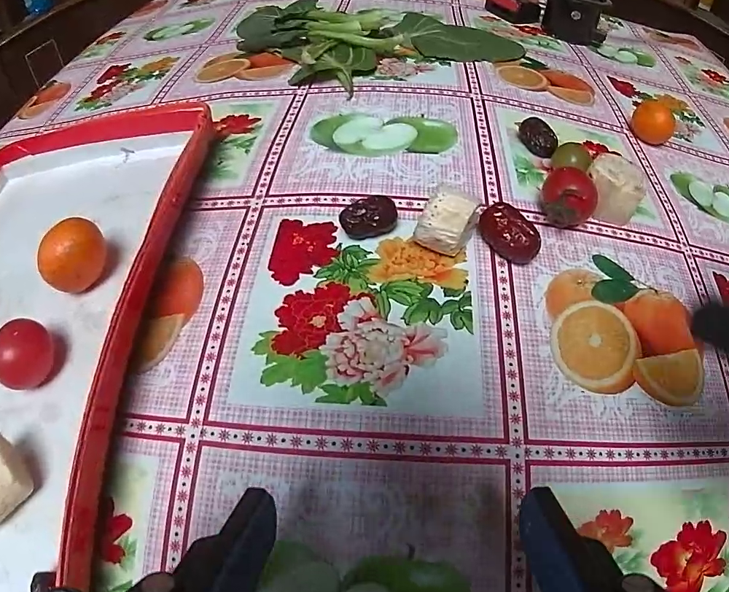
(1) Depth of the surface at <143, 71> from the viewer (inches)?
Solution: Depth: 13.8in.
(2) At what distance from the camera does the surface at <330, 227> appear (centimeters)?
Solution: I'd estimate 21.4cm.
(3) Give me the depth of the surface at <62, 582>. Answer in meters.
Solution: Depth: 0.096m.
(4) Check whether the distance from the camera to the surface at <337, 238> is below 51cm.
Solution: Yes
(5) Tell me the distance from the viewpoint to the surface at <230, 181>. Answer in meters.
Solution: Roughly 0.238m.
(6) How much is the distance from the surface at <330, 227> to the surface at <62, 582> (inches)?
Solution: That's roughly 7.3in.
